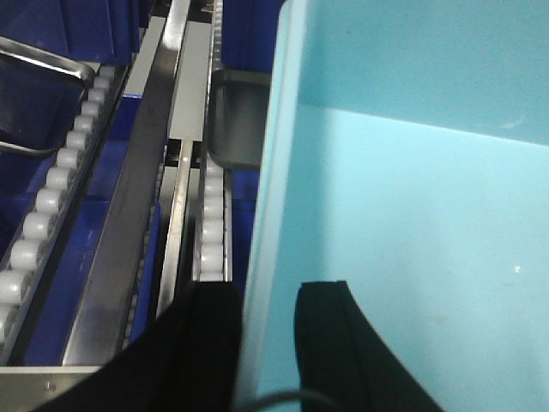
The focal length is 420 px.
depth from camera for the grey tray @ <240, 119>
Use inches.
23.9 inches
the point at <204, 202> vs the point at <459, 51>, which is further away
the point at <204, 202>
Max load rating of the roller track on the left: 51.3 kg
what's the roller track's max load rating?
The roller track is rated for a max load of 51.3 kg.
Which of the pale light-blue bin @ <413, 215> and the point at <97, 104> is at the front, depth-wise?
the pale light-blue bin @ <413, 215>
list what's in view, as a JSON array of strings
["light blue bin", "dark blue bins", "grey tray", "metal rails", "white rollers", "black gripper fingers"]
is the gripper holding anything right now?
No, nothing between the fingers
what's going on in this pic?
Black gripper fingers are over the rim of a light blue bin, next to metal rails with white rollers and some dark blue bins.
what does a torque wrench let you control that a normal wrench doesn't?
How tightly a fastener is turned
